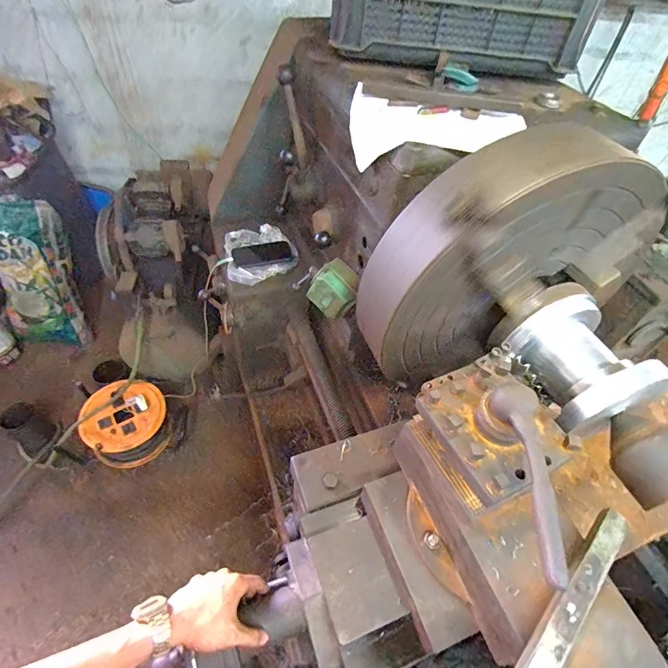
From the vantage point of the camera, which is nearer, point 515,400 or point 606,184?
point 515,400

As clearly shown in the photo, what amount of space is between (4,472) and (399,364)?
1.520 metres

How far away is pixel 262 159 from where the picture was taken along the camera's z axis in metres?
1.115

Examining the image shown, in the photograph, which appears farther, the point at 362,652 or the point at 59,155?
the point at 59,155

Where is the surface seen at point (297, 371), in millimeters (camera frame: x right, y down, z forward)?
(-103, 105, 1114)

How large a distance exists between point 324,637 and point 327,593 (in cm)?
4.7

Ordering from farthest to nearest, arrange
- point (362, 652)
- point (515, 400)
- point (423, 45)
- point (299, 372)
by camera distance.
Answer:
point (299, 372), point (423, 45), point (362, 652), point (515, 400)

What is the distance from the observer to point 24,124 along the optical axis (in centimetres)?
149.0

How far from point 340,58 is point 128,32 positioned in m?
1.297

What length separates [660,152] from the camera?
6.635 ft

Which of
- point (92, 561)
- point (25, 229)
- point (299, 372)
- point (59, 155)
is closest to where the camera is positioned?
point (299, 372)

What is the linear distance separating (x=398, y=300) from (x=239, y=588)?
0.421m

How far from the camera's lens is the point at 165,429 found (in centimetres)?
146.2

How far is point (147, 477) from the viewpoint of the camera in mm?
1416

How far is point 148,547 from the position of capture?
4.217ft

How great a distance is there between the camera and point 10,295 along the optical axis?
147.3 cm

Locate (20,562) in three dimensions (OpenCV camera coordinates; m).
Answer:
(-0.984, 0.717, 1.242)

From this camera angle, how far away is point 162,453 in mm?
1449

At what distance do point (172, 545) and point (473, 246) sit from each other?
51.06 inches

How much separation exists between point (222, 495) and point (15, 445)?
2.560 feet

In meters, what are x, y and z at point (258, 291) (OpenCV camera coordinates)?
(-0.197, -0.111, 1.034)

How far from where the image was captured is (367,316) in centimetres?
62.0

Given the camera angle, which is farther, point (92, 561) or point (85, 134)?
point (85, 134)
